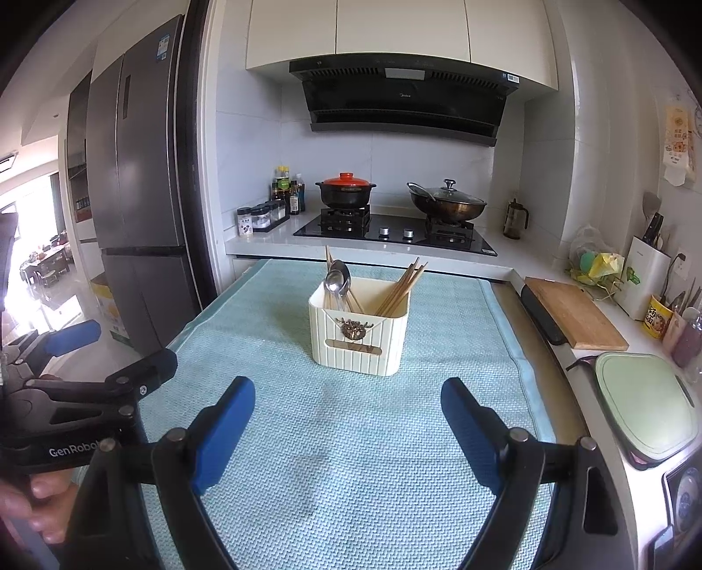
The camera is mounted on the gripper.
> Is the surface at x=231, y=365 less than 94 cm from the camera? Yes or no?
yes
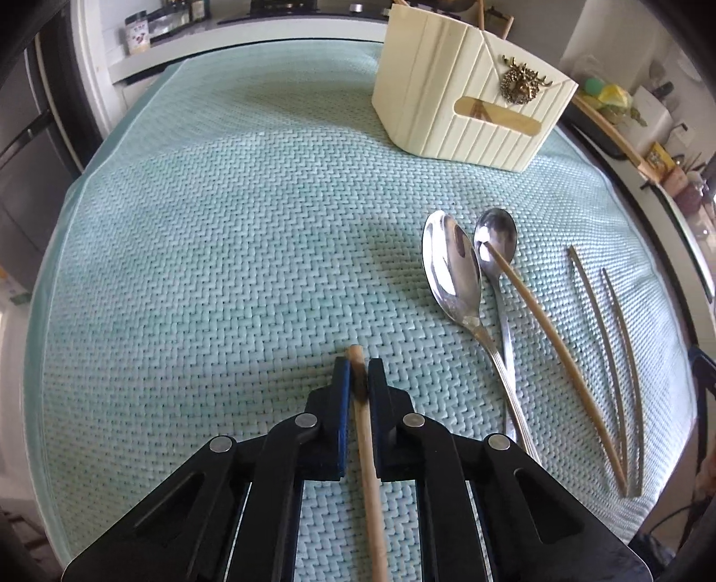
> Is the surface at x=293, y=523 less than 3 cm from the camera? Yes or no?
no
